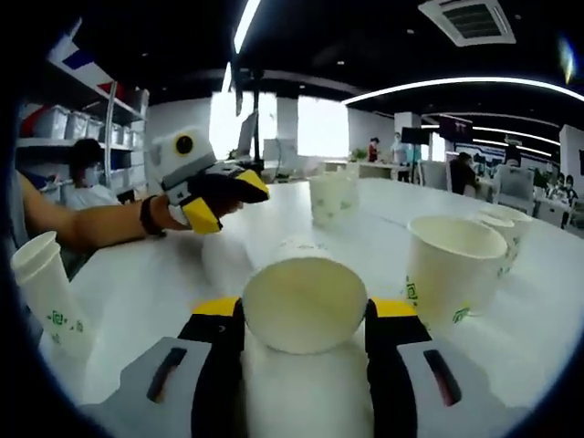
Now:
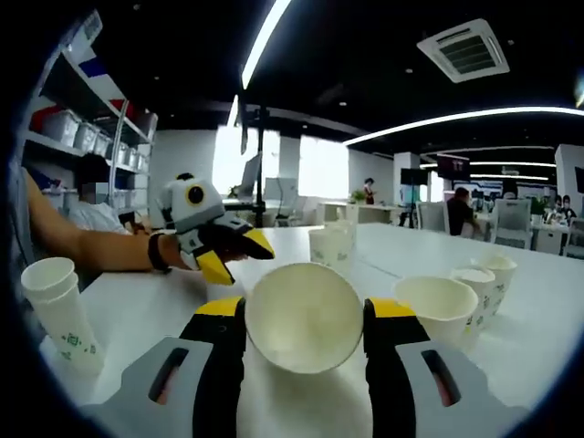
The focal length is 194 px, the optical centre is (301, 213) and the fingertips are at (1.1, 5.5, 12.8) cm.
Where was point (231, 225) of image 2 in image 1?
[222, 172]
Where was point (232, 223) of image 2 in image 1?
[224, 170]
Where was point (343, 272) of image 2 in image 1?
[347, 221]
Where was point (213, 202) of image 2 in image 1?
[204, 151]
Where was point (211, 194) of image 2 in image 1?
[201, 144]
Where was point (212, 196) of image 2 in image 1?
[202, 146]
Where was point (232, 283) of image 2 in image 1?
[219, 228]
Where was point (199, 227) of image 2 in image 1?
[189, 179]
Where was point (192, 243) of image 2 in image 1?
[181, 195]
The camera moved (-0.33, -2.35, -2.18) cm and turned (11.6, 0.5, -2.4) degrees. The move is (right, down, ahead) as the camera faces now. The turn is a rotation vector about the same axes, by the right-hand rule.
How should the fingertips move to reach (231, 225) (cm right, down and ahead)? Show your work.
Same point in image 1: (222, 172)
Lens distortion: too large to triangulate
Depth ≈ 23.9 cm
Right of the camera ≈ -9.0 cm
Down from the camera ≈ 1.6 cm
From the fingertips = (right, down, depth) − fingertips = (-9.0, 1.6, 23.9) − (1.1, 5.5, 12.8) = (-10.1, -3.9, 11.1) cm
Would the fingertips close on that exact spot? no
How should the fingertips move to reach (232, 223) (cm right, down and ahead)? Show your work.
Same point in image 1: (224, 170)
Lens distortion: too large to triangulate
Depth ≈ 24.5 cm
Right of the camera ≈ -9.1 cm
Down from the camera ≈ 1.3 cm
From the fingertips = (right, down, depth) − fingertips = (-9.1, 1.3, 24.5) − (1.1, 5.5, 12.8) = (-10.2, -4.2, 11.7) cm
Would the fingertips close on that exact spot? no
